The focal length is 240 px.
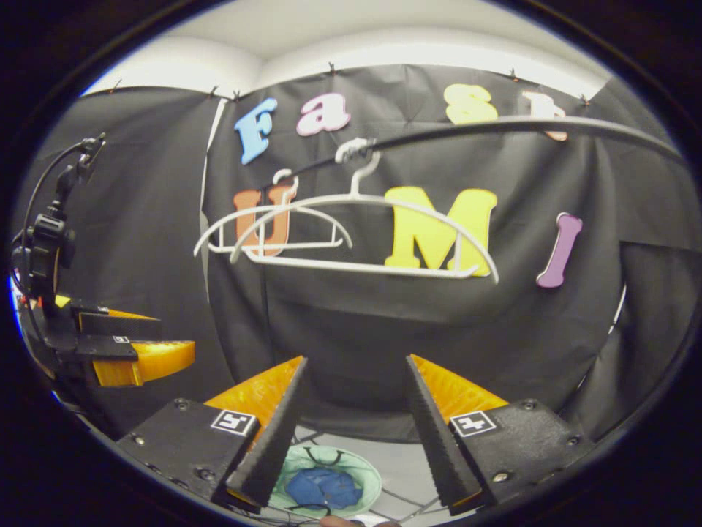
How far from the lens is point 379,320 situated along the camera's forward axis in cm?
72.8

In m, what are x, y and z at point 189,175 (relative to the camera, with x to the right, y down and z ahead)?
(-0.671, -0.418, 0.742)

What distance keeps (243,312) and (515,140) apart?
1.232 meters

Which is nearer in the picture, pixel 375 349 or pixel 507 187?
pixel 507 187

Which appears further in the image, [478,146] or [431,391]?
[478,146]

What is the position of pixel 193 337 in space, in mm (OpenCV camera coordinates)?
(-636, 327, 746)

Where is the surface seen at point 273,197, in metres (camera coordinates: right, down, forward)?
(-0.290, -0.276, 0.811)

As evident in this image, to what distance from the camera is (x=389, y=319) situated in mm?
718

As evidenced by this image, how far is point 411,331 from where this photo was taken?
27.47 inches

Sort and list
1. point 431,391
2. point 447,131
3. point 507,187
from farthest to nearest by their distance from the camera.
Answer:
point 507,187
point 447,131
point 431,391

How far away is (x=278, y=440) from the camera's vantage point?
2.49 inches

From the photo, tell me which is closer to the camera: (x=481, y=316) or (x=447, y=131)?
(x=447, y=131)

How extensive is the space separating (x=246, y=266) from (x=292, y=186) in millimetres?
370

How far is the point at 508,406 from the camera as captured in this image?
6.0 centimetres

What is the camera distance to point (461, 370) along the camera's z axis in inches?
25.97

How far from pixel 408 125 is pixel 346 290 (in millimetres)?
688

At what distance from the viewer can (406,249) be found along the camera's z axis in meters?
0.694

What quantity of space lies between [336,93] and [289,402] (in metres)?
1.110

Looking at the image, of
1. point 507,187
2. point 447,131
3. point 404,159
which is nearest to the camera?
point 447,131

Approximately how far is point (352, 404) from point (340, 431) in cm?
21.7

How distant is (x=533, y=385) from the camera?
563 millimetres

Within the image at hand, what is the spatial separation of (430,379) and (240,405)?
9.6 cm

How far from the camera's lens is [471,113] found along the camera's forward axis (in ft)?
1.949
